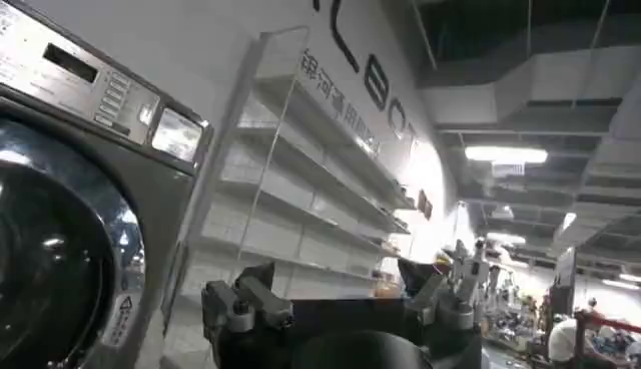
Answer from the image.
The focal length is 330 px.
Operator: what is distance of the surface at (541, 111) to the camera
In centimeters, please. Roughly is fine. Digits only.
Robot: 543
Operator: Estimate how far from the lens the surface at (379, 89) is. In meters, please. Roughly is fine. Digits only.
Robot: 3.72
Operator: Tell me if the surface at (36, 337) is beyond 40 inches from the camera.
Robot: No
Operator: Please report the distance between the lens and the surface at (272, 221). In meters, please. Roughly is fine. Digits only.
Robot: 2.36
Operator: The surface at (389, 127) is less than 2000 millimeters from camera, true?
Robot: No
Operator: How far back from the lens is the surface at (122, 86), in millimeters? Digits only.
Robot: 590
